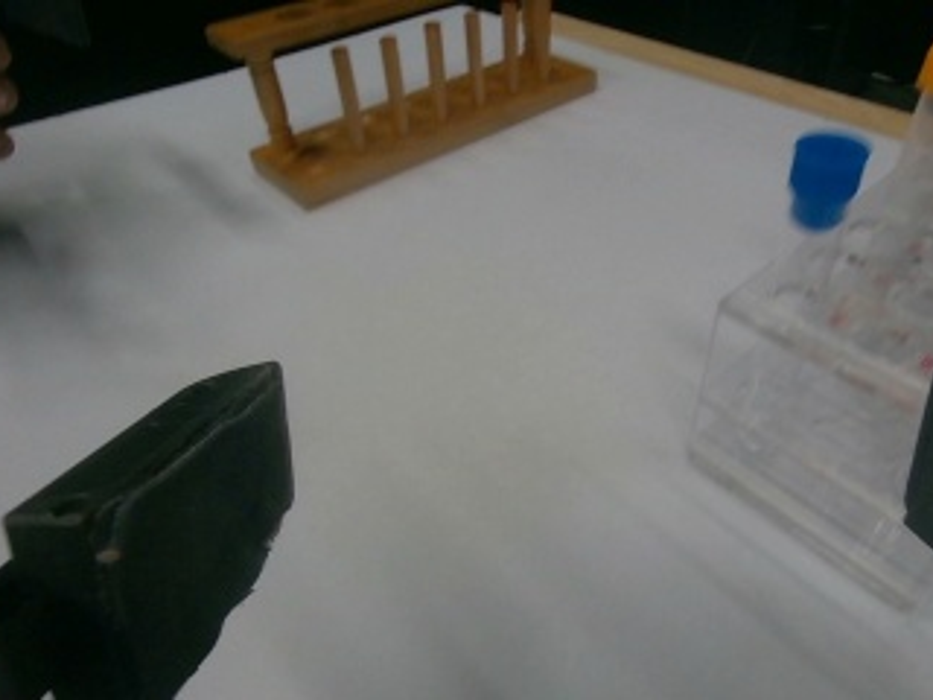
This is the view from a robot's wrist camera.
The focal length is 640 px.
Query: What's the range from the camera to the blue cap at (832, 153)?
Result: The photo places the blue cap at (832, 153) at a depth of 6 inches.
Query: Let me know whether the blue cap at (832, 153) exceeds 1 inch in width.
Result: No.
